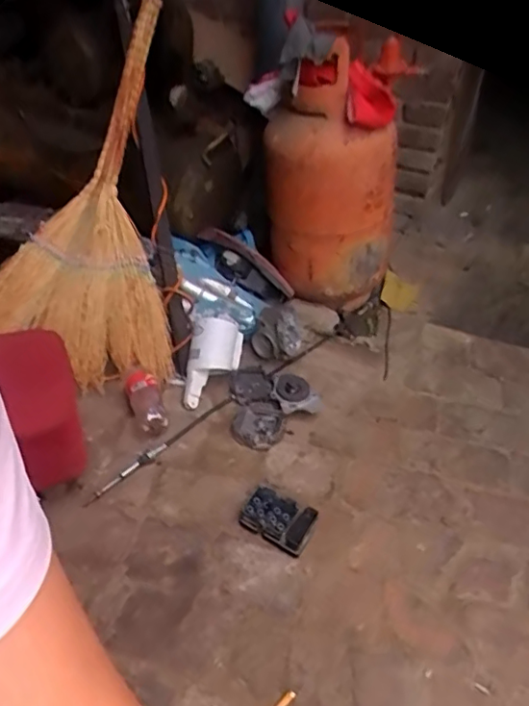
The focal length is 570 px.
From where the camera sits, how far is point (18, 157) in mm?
1367

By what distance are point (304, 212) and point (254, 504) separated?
2.343 feet

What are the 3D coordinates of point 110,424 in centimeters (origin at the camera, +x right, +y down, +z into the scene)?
(-32.6, 15.1, 119.6)

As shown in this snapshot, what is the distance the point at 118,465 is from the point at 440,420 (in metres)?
0.68

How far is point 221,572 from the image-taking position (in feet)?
3.11

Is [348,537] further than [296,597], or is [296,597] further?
[348,537]

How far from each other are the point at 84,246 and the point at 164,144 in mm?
319

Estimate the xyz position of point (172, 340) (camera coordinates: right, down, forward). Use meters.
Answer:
(-0.209, -0.027, 1.290)

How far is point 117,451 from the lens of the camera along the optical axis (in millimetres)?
1144

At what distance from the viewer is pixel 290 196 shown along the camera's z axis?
1.35m

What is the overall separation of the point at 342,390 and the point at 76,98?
0.89 meters

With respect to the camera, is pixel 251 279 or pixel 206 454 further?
pixel 251 279

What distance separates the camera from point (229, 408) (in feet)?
4.00

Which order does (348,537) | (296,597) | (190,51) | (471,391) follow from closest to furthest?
(296,597) < (348,537) < (471,391) < (190,51)

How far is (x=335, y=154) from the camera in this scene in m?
1.25

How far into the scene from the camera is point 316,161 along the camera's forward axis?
4.200 ft

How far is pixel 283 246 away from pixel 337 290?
0.584ft

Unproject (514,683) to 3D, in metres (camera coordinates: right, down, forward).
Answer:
(0.365, 0.484, 0.830)

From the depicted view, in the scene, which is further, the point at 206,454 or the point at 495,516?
the point at 206,454

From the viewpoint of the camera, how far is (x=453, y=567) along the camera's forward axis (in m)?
0.98

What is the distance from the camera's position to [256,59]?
148.5cm

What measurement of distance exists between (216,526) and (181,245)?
683 mm

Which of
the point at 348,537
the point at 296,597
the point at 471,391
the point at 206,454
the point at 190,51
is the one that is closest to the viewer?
the point at 296,597
